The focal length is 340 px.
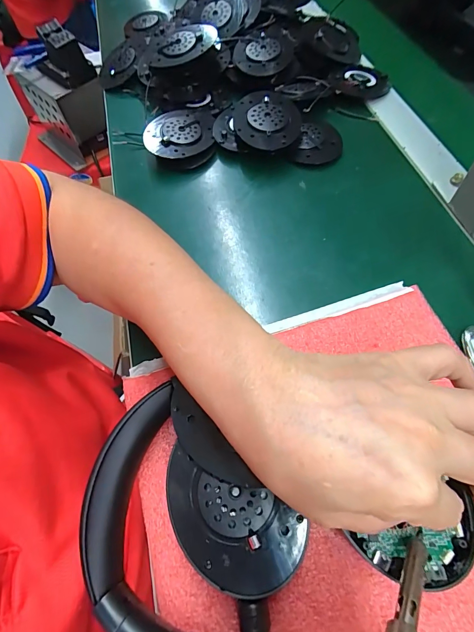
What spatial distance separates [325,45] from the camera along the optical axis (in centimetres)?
41.3

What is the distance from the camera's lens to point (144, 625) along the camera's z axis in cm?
16.4

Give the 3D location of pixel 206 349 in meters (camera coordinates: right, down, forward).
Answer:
(-0.014, 0.016, 0.157)

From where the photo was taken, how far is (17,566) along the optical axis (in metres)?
0.178

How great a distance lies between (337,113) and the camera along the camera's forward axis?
0.392 metres

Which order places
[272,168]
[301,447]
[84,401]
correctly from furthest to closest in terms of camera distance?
1. [272,168]
2. [84,401]
3. [301,447]

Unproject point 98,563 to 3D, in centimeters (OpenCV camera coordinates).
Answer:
(-7.1, 12.7, 17.3)

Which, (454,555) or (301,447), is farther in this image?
(454,555)

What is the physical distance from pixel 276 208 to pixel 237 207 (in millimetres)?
37

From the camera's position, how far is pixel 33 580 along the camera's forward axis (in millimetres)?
180

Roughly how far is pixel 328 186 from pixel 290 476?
27.8cm

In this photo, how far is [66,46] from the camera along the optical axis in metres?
0.620

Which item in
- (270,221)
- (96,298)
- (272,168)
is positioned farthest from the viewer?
(272,168)

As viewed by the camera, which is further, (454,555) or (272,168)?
(272,168)

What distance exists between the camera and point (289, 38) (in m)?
0.425

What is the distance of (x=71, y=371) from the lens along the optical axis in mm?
283

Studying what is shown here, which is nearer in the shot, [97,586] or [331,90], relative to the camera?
[97,586]

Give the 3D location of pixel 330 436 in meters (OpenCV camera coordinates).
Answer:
(0.037, 0.047, 0.132)

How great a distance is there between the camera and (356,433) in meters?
0.131

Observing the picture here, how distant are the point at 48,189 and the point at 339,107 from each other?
1.091ft

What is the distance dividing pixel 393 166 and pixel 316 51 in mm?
195

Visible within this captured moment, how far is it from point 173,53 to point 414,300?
371mm

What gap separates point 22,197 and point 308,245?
0.217 m
